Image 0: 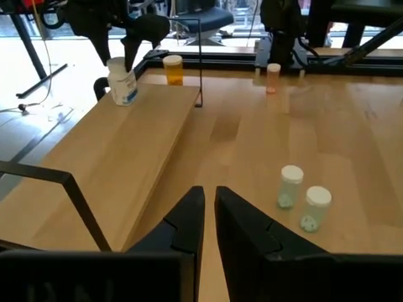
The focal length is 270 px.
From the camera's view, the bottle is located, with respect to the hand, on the right.
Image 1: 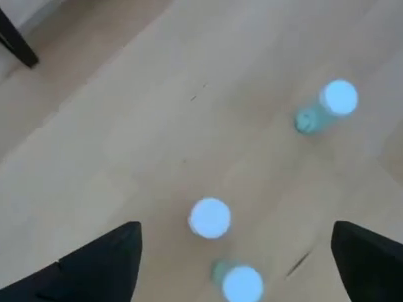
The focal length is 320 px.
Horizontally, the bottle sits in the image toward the right.
